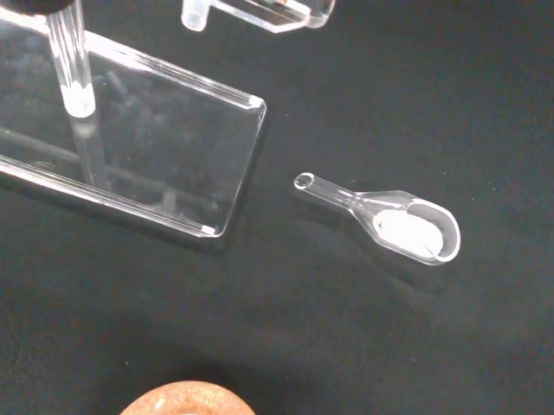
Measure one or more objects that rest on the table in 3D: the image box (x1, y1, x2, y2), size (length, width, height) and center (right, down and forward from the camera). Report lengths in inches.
1. glass scoop with powder: [294, 173, 461, 265], [4.1, 1.2, 1.0], [2.4, 0.1, 12.4] in

